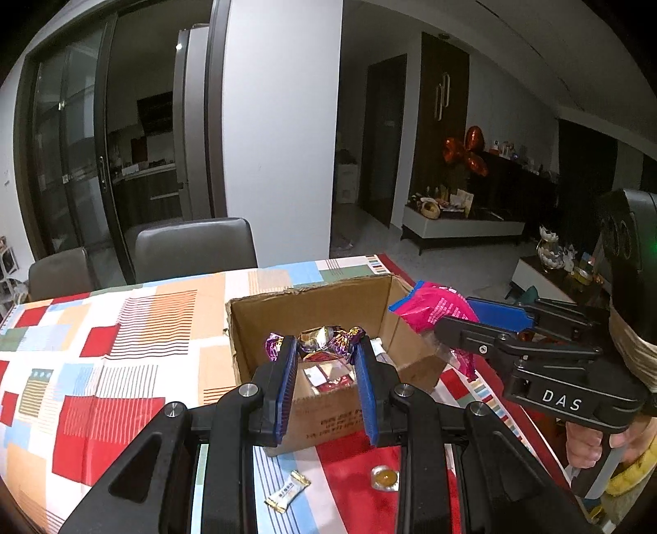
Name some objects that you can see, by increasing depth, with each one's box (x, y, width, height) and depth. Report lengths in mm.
cardboard box: [227, 274, 218, 181], 359 mm
black chair: [134, 218, 123, 64], 639 mm
red balloon: [466, 152, 22, 25], 1988 mm
red balloon: [465, 126, 20, 25], 2049 mm
red balloon: [443, 137, 22, 26], 2062 mm

